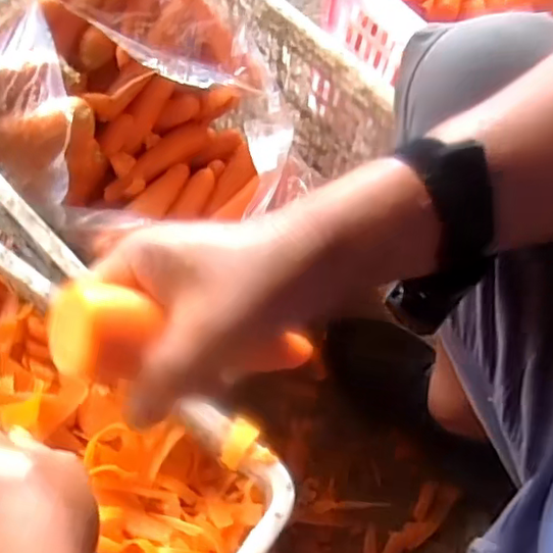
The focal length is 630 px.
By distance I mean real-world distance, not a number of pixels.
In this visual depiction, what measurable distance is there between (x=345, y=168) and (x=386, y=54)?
133mm

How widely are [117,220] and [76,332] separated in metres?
0.44

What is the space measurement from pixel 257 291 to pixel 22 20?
0.56 meters

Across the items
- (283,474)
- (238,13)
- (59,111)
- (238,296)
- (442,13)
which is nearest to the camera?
(238,296)

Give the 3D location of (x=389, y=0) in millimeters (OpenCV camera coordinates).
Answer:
(114, -285, 678)

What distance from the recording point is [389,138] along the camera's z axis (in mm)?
662

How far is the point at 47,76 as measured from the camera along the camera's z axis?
2.171 feet

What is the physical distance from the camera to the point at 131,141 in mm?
786

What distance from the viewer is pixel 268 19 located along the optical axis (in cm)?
68.0

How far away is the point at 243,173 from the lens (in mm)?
831

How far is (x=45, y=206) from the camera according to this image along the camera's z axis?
27.84 inches

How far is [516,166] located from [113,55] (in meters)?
0.54

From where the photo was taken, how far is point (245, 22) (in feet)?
2.32

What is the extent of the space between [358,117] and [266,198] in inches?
4.98

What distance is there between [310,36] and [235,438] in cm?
40.5

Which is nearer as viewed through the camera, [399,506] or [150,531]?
[150,531]

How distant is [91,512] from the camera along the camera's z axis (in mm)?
296

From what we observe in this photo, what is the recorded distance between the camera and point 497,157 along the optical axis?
305mm

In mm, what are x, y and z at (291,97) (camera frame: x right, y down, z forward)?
(14, -208, 746)

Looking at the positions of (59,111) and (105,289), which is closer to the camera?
(105,289)

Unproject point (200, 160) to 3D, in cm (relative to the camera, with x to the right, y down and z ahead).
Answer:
(-10.3, -15.2, 83.3)

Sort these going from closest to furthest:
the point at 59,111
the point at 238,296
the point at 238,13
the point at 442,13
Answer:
1. the point at 238,296
2. the point at 59,111
3. the point at 238,13
4. the point at 442,13

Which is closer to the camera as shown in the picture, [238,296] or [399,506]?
[238,296]
